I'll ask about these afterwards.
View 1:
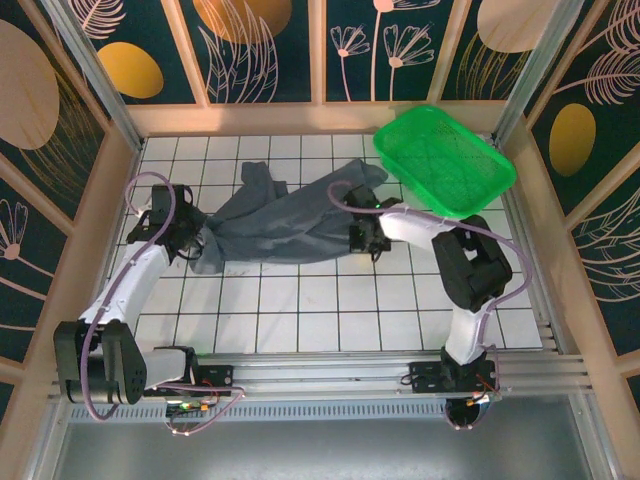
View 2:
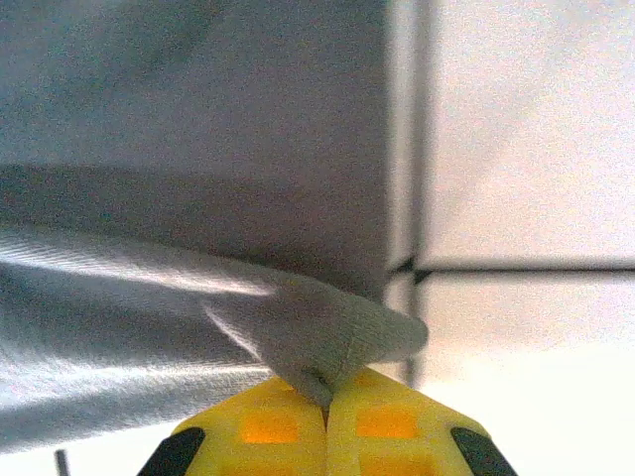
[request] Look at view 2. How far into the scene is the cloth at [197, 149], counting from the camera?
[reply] It's 9.3 cm away.
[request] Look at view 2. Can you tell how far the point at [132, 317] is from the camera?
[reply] Approximately 10.0 cm.
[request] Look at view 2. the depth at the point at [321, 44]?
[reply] Roughly 8.6 cm from the viewpoint.
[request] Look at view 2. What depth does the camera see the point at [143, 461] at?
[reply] Depth: 11.2 cm.
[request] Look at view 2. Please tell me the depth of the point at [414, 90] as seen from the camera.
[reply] The point at [414, 90] sits about 8.8 cm away.
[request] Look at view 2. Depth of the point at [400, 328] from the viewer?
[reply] Roughly 9.2 cm from the viewpoint.
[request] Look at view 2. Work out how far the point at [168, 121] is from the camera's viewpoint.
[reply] The point at [168, 121] sits about 9.2 cm away.
